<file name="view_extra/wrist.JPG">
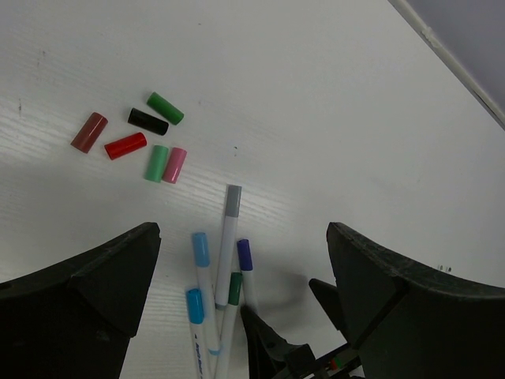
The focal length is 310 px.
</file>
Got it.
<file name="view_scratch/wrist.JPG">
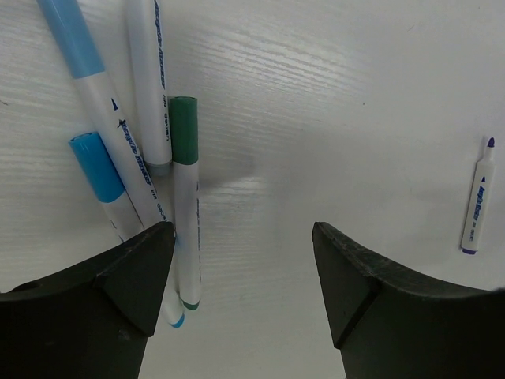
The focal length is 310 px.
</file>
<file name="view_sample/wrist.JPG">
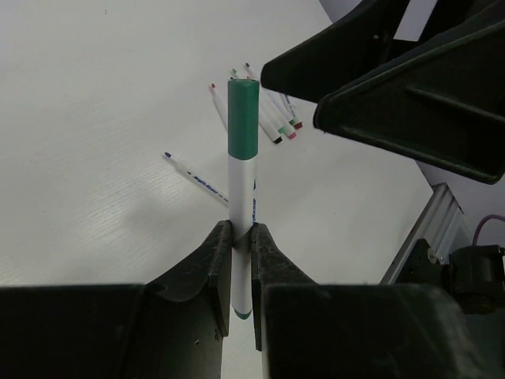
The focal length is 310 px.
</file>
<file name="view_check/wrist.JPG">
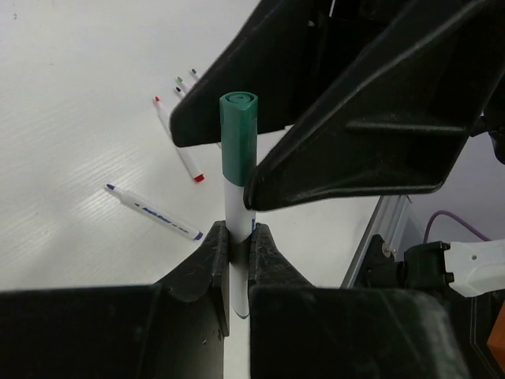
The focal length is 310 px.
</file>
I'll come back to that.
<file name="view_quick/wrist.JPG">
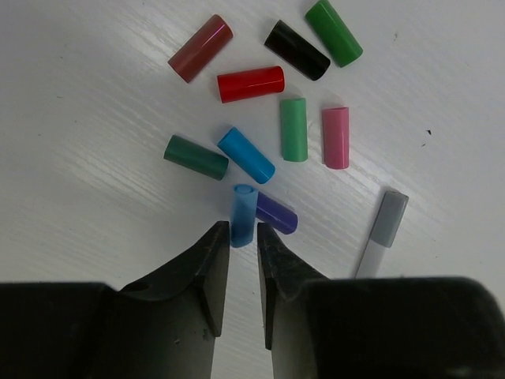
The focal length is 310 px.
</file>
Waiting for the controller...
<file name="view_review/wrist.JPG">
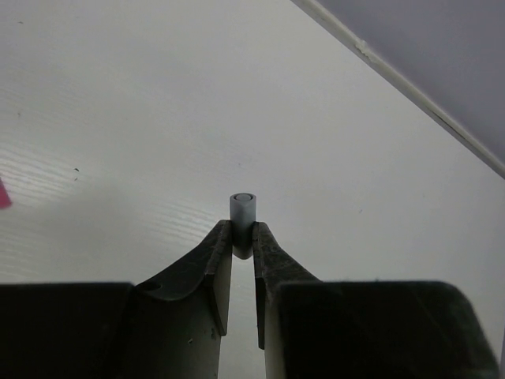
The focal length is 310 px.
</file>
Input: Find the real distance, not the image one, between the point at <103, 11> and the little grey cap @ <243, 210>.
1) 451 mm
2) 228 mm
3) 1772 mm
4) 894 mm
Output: 2)
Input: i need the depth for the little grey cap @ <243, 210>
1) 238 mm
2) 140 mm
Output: 2)
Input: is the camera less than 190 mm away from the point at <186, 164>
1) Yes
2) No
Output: 2)
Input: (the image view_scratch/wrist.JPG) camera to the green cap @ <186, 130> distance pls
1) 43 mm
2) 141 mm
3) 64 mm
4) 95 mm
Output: 2)
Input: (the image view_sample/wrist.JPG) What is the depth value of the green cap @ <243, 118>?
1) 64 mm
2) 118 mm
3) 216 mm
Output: 2)
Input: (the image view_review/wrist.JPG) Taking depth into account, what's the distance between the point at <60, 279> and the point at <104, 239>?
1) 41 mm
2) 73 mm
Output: 1)
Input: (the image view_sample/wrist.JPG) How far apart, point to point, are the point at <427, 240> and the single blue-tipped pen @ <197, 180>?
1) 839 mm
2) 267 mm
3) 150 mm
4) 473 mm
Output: 4)
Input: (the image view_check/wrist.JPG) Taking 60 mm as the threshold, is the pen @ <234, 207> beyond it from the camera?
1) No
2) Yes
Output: 2)
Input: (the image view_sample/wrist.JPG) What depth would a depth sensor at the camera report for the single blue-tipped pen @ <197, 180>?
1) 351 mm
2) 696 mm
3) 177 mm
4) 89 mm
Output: 1)
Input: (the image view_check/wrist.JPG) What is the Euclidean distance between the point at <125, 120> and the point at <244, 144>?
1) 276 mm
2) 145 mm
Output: 1)
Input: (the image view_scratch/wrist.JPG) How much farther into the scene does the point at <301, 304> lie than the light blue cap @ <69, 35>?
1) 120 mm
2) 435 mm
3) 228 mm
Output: 1)
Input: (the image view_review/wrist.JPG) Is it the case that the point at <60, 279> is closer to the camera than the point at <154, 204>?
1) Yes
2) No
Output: 1)
